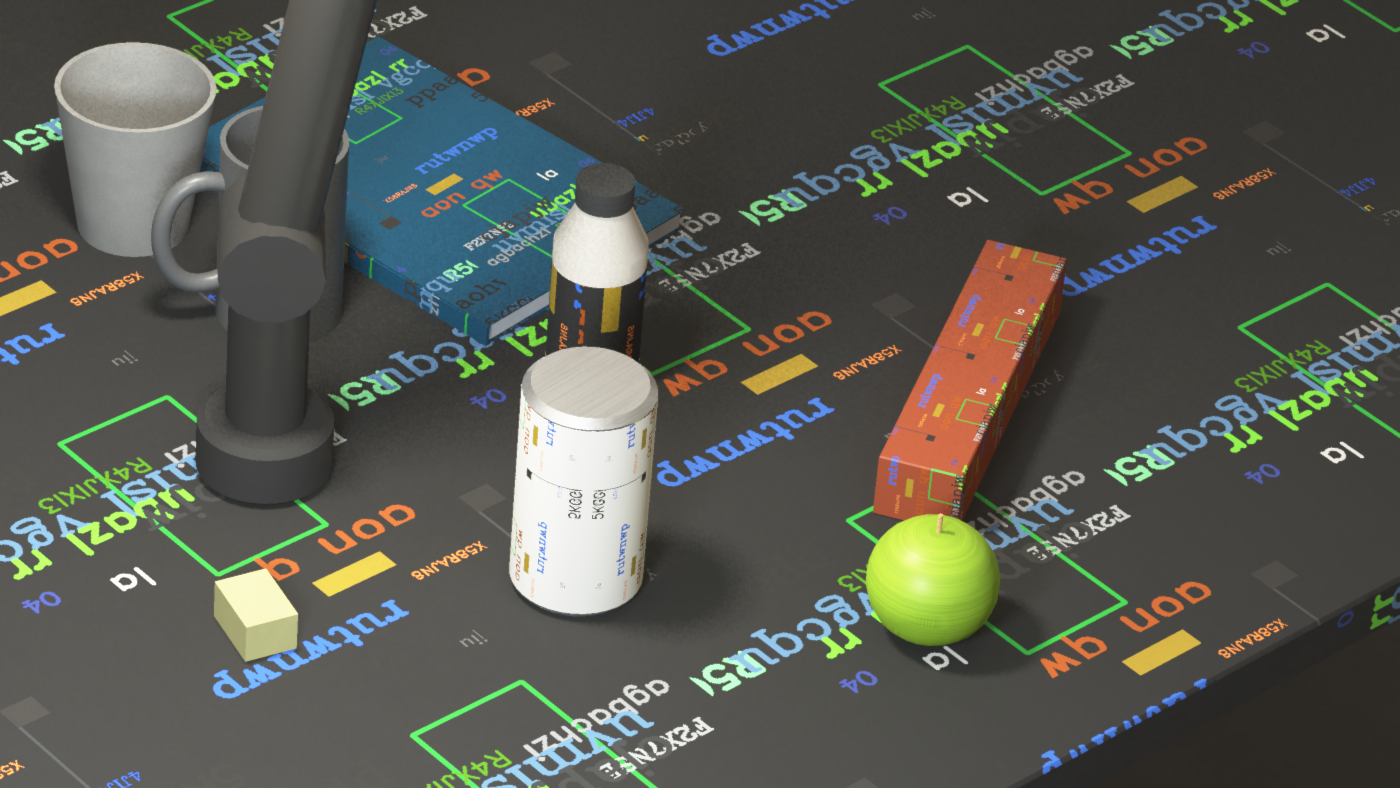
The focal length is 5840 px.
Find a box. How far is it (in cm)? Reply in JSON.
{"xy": [970, 384], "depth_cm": 298.4}
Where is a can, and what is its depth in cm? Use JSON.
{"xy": [583, 480], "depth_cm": 281.2}
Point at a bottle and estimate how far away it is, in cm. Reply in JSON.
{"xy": [599, 266], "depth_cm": 295.7}
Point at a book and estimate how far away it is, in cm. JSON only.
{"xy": [456, 195], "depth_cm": 312.8}
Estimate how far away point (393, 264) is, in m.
3.072
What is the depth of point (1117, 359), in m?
3.073
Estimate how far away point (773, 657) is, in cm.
285.3
